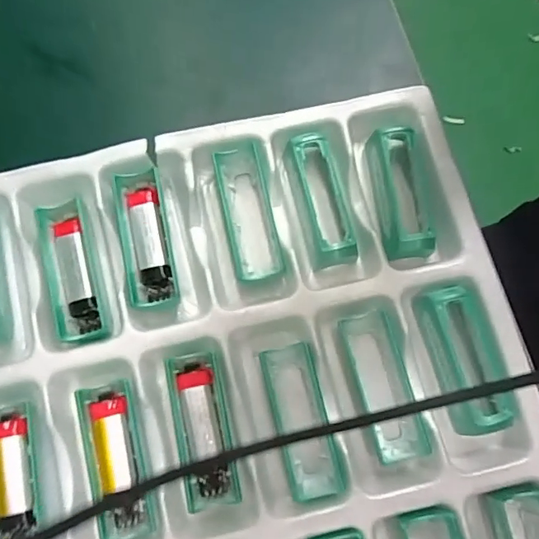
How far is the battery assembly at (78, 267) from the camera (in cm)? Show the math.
Opposite edges: (63, 217), (87, 335)
Real span ~ 6.9 cm
Span in the image = sqrt((87 - 63)**2 + (335 - 217)**2) = 120 px
Focal length ~ 490 px
Depth = focal length * real span / span in the image = 490 * 6.9 / 120 = 28.2 cm
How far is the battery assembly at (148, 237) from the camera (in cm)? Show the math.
Opposite edges: (138, 186), (159, 302)
Real span ~ 7.0 cm
Span in the image = sqrt((159 - 138)**2 + (302 - 186)**2) = 118 px
Depth = focal length * real span / span in the image = 490 * 7.0 / 118 = 29.1 cm
